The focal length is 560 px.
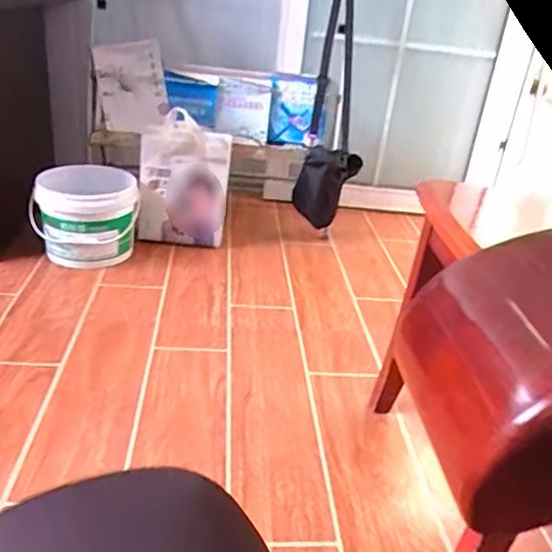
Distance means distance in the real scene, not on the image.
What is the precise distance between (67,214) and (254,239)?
1.833ft

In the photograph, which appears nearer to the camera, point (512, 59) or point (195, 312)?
point (195, 312)

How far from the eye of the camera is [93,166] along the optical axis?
1.420 m

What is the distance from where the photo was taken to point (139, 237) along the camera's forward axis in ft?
4.825

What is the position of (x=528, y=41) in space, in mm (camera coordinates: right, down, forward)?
(755, -703, 1655)

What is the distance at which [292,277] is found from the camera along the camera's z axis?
1.385 m

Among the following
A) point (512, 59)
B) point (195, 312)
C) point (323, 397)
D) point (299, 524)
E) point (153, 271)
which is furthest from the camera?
point (512, 59)

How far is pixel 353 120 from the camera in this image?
1.586 m

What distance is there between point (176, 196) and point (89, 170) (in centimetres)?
22.5

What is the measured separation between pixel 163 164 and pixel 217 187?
6.78 inches

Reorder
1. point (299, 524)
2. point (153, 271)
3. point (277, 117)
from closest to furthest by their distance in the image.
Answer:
1. point (299, 524)
2. point (153, 271)
3. point (277, 117)

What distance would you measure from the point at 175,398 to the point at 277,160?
99.8 cm

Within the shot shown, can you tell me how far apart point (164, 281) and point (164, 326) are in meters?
0.182

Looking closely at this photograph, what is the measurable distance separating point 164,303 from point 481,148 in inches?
45.47

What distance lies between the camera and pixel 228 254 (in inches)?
57.71

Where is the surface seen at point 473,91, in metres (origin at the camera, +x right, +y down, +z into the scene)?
(0.806, -0.753, 2.257)

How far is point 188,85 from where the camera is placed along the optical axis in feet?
4.730

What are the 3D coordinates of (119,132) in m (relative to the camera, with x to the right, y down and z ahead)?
(-0.407, -0.373, 1.463)

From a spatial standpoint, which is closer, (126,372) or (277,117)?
(126,372)

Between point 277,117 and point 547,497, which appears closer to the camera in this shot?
point 547,497

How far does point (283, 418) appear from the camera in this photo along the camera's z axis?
0.954 m

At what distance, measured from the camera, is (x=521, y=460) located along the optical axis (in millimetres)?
188

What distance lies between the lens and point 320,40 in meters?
1.561
